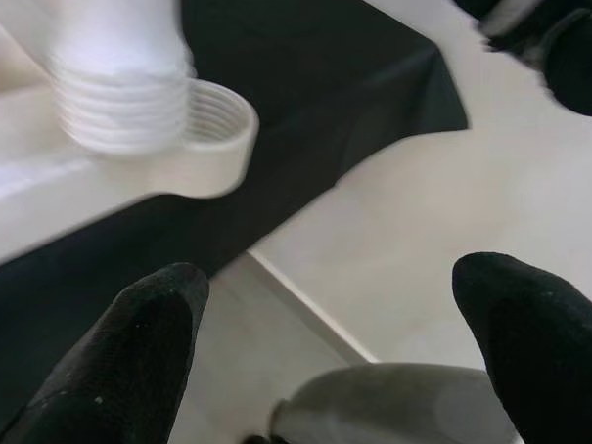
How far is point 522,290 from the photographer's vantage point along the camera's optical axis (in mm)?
76

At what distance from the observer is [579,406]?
61mm

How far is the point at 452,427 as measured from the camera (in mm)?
251

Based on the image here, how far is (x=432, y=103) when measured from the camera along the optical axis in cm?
51.1

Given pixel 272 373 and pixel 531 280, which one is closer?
pixel 531 280

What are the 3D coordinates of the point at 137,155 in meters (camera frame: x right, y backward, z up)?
(-0.059, -0.151, 0.025)

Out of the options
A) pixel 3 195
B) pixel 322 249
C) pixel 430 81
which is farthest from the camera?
pixel 322 249

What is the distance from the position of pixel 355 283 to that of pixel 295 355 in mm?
209

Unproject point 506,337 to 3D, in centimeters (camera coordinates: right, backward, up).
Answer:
(4.1, -7.7, -2.3)

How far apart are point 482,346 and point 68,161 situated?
0.14 m

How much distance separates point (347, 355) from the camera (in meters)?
0.88

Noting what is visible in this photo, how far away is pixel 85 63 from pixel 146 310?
10.9 cm

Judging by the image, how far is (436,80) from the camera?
486 millimetres

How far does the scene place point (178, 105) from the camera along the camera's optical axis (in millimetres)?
151

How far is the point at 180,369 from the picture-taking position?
0.08 m

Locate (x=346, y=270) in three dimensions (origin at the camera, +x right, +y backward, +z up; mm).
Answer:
(104, -808, -98)

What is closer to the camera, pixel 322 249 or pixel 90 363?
pixel 90 363

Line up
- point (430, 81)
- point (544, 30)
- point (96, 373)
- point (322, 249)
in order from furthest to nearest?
point (322, 249) → point (430, 81) → point (544, 30) → point (96, 373)

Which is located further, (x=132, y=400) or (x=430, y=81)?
(x=430, y=81)

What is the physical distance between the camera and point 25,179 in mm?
130

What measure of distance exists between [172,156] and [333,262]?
675 mm
